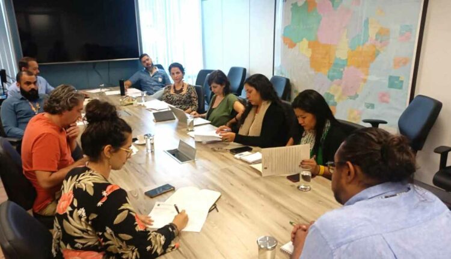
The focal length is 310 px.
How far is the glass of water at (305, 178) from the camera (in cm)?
175.3
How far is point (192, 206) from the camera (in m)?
1.521
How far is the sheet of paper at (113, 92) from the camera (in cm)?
484.0
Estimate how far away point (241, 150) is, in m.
2.312
